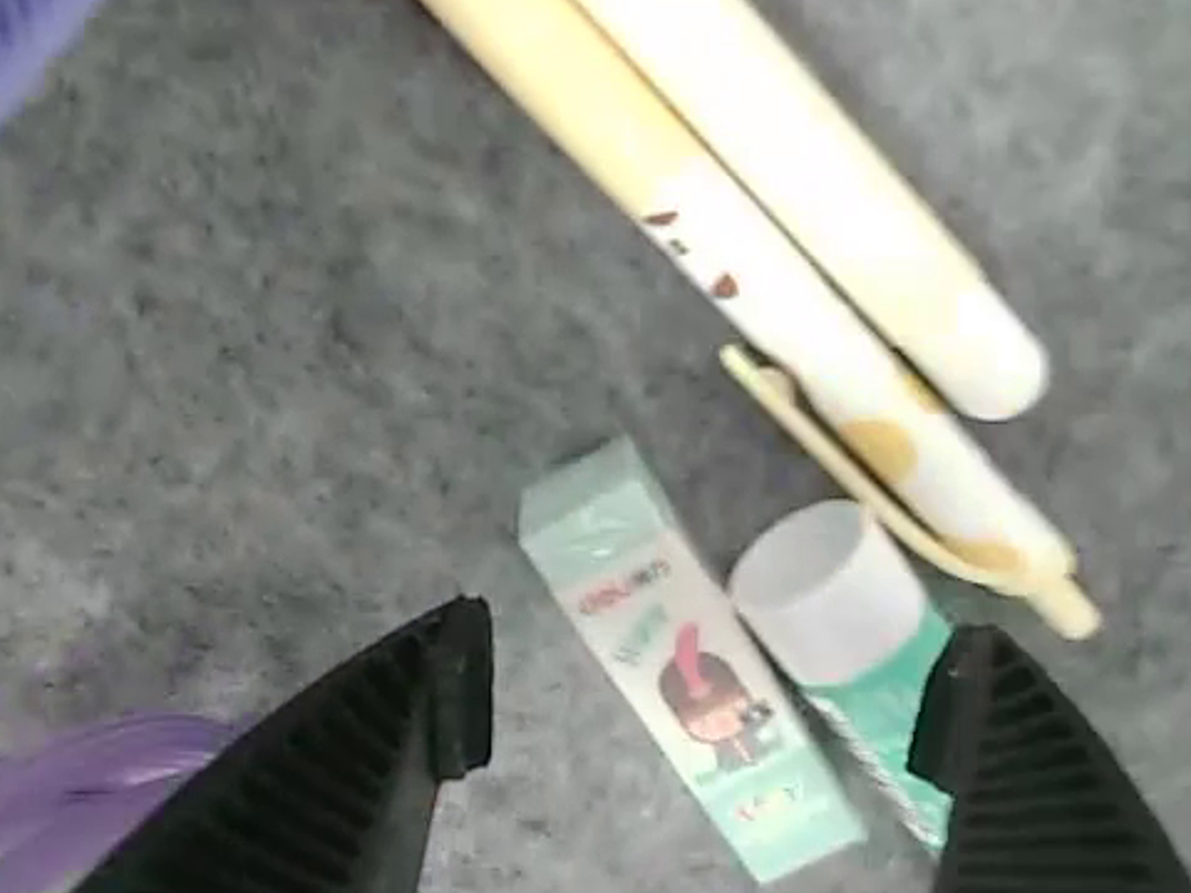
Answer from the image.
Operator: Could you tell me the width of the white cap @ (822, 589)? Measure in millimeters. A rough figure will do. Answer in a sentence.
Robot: The real width of the white cap @ (822, 589) is roughly 19 mm.
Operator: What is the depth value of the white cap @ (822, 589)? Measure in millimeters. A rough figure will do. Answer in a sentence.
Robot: The distance from the camera to the white cap @ (822, 589) comes out to 131 mm.
